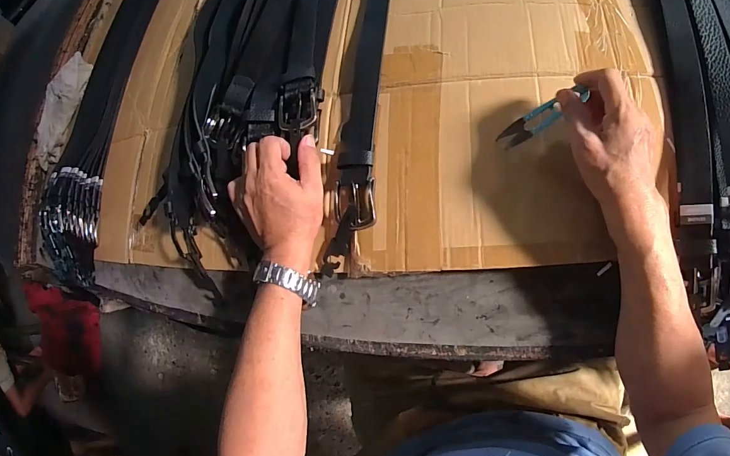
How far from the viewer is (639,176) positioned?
0.833 feet

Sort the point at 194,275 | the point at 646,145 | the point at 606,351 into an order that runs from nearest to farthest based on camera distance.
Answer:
the point at 646,145 → the point at 606,351 → the point at 194,275

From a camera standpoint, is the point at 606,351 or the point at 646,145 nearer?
the point at 646,145

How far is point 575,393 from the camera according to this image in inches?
16.06

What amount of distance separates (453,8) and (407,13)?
2.28 inches

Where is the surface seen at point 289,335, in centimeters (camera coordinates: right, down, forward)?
(-7.6, 10.1, 35.6)

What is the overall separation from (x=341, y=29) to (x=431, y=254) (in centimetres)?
31.0

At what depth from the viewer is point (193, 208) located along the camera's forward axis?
482 millimetres

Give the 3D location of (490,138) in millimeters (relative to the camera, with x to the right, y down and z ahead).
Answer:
(124, -90, 368)

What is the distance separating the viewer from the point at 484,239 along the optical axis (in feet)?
1.160

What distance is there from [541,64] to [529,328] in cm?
27.7

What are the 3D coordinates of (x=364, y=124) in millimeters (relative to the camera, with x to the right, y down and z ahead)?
(-3, -109, 409)

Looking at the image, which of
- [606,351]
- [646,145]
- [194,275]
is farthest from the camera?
[194,275]

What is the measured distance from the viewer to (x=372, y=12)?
1.435 feet

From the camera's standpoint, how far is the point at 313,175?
40.0cm

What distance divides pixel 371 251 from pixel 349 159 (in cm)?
9.8

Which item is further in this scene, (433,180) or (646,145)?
(433,180)

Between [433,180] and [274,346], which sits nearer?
[274,346]

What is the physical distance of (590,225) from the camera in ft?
1.060

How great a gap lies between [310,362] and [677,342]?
3.617 feet

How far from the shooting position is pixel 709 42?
0.261 metres

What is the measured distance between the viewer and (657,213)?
251mm

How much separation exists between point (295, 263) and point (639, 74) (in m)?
0.412
